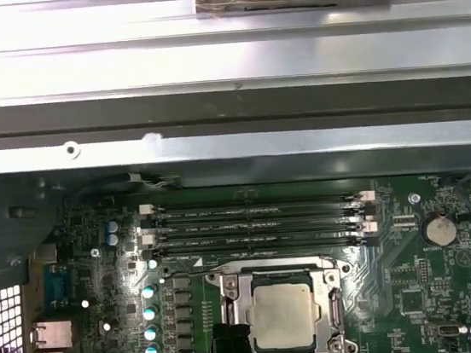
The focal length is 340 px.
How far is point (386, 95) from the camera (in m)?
0.091
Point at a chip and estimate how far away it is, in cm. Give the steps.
Location: (282, 315)
Opposite edges: (250, 316), (315, 315)
Apparent size = sqrt((315 - 250)^2 + (316 - 315)^2) = 65 px
True size ≈ 4.4 cm
Distance = focal length * true size / apparent size = 340 * 4.4 / 65 = 23.0 cm
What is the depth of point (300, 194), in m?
0.238
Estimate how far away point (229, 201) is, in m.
0.240
